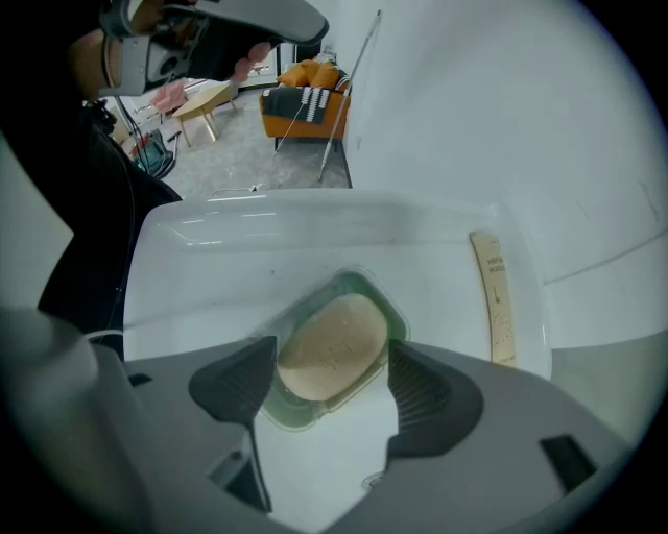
If you measured straight from the surface at (407, 175) to the sink near (208, 266) with a ruler, what would you get? roughly 0.558 m
does the camera sit more than 0.06 m from the sink near (208, 266) yes
Give me the depth of the surface at (458, 265). roughly 0.164 m
Between the surface at (458, 265) and the surface at (364, 283), how far is it? roughly 0.128 m
does the surface at (364, 283) exceed 0.074 m in distance from the camera yes
What's the camera depth reading for the surface at (210, 294)? roughly 0.130 m
